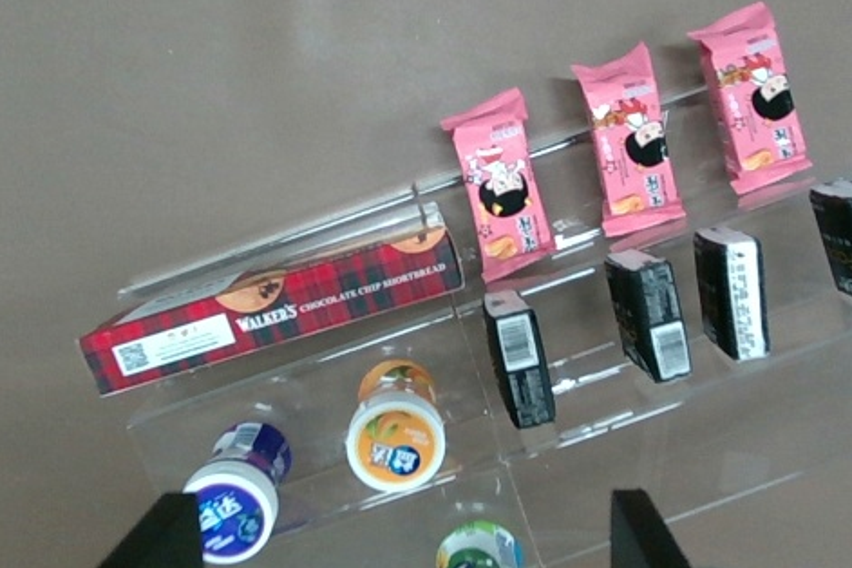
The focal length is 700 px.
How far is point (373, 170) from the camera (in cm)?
53.4
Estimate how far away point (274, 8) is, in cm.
51.3
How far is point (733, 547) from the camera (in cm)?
59.7
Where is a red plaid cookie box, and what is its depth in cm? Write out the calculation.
Location: (225, 319)
Opposite edges: (85, 359), (455, 249)
Apparent span = √((455 − 85)² + (359 − 249)²) = 386 px
Physical span ≈ 23.8 cm
Distance = focal length × physical span ÷ apparent span = 700 × 23.8 ÷ 386 = 43.2 cm
